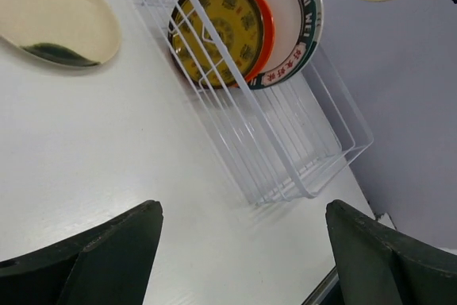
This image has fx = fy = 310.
> tcp to the orange plate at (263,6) along the approach axis, how far
Give it in centimeters. Just the number.
36.6
> Based on this wrist cam shot, is the orange plate left of where the TCP is now? Return a boolean.
False
